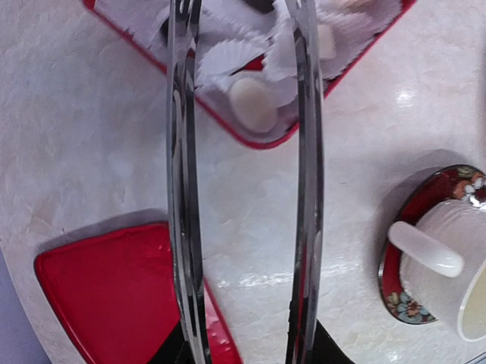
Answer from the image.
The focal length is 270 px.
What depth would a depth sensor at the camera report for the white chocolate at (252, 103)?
approx. 17.5 cm
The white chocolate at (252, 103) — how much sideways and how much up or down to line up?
right: 0.5 cm; up: 5.8 cm
